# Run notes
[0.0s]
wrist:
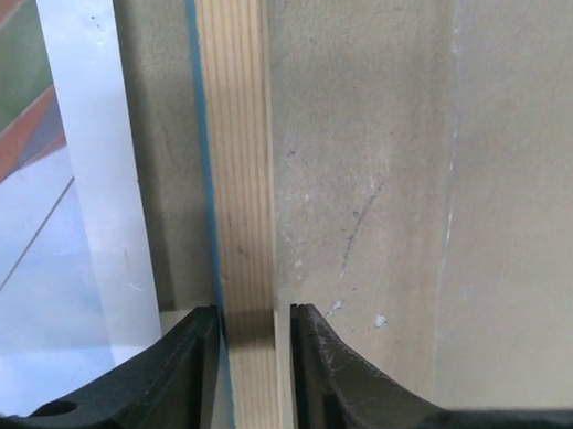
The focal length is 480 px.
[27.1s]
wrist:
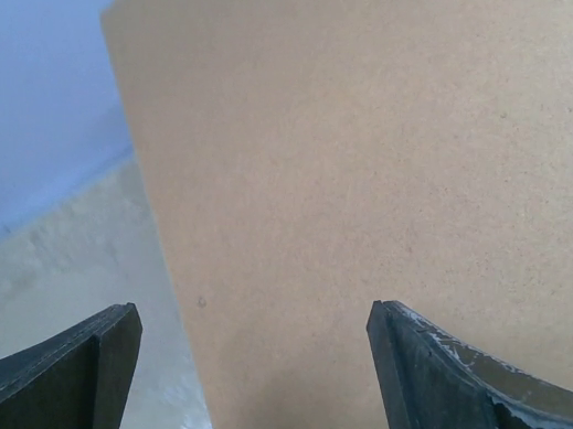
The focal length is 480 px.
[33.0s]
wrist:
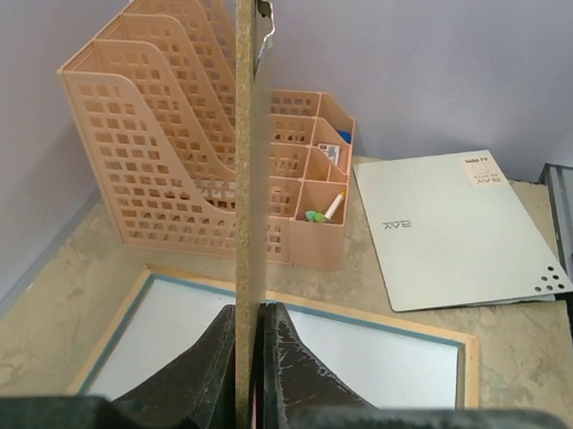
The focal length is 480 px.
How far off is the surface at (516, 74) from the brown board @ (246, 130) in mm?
766 mm

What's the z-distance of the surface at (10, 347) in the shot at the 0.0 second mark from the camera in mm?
139 mm

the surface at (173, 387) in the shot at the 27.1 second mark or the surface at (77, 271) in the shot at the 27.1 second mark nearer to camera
the surface at (173, 387) in the shot at the 27.1 second mark

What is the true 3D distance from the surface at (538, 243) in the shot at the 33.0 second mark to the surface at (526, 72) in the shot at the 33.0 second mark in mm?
261 mm

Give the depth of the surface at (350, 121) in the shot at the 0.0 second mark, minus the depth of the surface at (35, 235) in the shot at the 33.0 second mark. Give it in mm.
-537 mm

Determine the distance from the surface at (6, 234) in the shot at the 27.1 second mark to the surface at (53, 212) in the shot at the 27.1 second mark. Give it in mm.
63 mm

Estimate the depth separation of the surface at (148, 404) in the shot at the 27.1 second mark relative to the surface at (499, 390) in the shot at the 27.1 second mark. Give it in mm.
336 mm

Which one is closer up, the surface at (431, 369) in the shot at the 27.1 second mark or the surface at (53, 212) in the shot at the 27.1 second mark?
the surface at (431, 369) in the shot at the 27.1 second mark

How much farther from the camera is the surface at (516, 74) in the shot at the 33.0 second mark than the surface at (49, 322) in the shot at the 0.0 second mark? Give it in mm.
594 mm

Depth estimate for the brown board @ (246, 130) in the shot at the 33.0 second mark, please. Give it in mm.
84 mm

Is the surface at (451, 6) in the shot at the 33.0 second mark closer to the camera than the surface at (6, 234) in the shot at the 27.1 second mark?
no

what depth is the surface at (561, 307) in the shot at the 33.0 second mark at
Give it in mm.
611 mm

